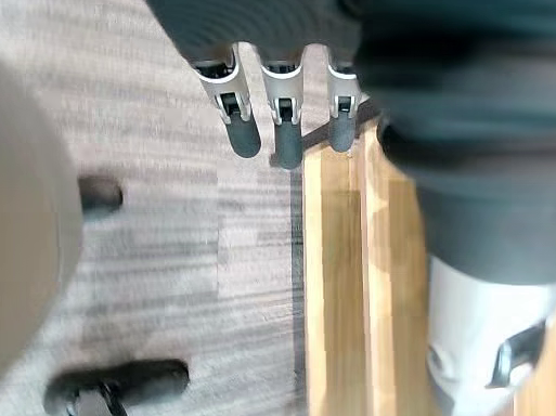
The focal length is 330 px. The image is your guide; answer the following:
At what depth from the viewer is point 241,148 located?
6.33 inches

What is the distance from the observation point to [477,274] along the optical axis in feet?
0.214

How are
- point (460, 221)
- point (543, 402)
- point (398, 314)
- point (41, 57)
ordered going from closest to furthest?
point (460, 221) → point (543, 402) → point (398, 314) → point (41, 57)

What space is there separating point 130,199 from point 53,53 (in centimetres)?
23.2

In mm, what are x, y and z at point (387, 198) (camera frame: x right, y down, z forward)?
(119, -10, 341)

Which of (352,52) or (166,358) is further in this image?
(166,358)

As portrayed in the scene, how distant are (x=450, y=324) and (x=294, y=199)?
55.1 centimetres

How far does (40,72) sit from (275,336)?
0.551 metres

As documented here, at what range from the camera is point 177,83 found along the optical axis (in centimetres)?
55.9

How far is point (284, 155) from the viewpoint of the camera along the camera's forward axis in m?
0.169

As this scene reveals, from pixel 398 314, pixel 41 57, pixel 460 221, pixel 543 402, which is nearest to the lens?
pixel 460 221

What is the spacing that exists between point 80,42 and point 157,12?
556 mm

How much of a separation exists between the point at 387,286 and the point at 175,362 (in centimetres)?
37.7

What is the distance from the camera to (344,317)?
535mm

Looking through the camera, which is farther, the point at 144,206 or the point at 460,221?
the point at 144,206

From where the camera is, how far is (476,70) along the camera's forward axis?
4.8 centimetres

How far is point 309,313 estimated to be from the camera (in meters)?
0.527

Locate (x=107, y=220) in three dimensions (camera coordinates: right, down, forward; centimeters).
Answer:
(-25.1, 1.8, 52.0)

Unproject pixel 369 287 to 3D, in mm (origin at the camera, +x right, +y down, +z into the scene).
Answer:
(100, 87, 348)

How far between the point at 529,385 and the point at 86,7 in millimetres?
692

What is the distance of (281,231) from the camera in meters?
0.615

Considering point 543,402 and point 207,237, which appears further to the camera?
point 207,237

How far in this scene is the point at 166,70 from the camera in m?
0.553
